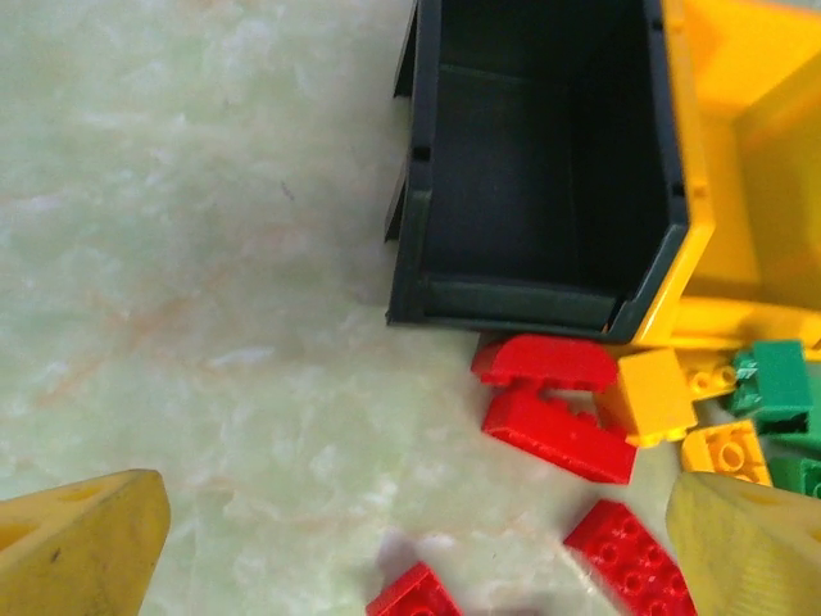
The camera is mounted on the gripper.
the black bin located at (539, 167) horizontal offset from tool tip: Right by 2.8 in
